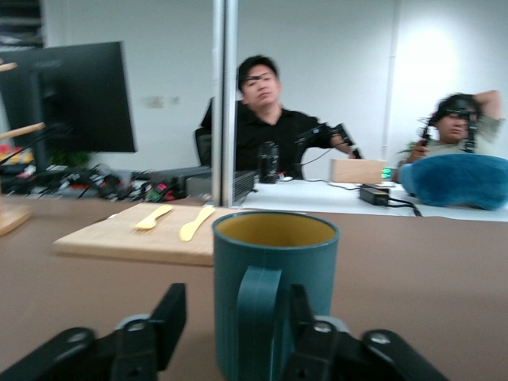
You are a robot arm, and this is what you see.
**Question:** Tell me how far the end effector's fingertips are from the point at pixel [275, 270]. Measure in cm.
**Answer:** 3 cm

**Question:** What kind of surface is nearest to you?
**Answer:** It's a plain brown tabletop.

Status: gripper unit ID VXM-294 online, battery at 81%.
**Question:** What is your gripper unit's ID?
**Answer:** My gripper unit's ID is VXM-294.

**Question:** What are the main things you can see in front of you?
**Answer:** Mug, board, yellow utensils, monitor, blue cushion, people

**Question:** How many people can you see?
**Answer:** Two people

